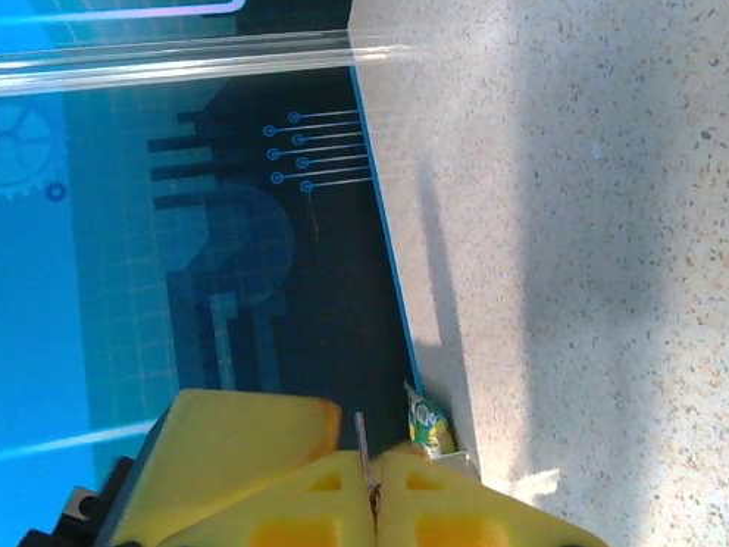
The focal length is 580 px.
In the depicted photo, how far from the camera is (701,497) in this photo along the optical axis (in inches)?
9.84

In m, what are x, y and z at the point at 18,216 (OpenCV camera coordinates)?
(-0.460, -0.075, 0.762)

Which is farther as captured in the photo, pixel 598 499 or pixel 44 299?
pixel 44 299

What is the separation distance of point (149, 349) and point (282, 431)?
698 mm

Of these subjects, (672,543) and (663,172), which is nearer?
(663,172)

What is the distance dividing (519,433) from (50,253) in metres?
0.64

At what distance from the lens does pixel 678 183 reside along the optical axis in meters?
0.24

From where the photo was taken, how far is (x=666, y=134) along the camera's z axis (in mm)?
239

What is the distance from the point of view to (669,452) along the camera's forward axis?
267 millimetres

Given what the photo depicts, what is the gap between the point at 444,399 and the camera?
618 mm

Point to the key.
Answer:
(362, 443)

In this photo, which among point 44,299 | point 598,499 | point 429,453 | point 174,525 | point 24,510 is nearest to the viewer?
point 174,525

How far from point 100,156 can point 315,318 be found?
372 millimetres

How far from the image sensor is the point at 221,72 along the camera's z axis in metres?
0.84

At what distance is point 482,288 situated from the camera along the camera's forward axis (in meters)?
0.46

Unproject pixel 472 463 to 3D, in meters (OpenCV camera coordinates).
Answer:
(0.104, 0.183, 0.551)

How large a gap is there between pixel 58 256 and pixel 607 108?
28.01 inches

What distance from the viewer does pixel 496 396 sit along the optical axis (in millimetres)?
469
